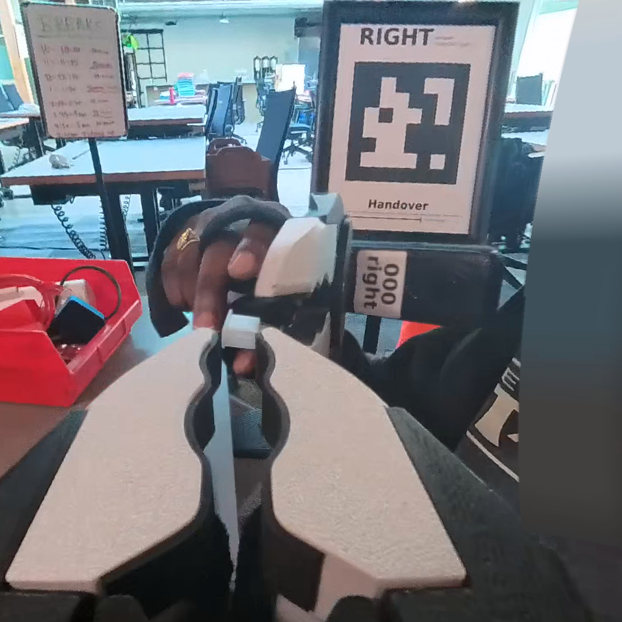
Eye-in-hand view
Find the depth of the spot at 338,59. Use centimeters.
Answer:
About 66.0 centimeters.
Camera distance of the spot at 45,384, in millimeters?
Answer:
437 millimeters.
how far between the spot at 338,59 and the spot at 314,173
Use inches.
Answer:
About 5.7 inches apart.
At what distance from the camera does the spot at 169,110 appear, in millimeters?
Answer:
The depth is 3277 millimeters.
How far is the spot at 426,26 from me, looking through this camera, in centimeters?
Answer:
67.0 centimeters.
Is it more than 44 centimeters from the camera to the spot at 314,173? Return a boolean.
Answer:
True
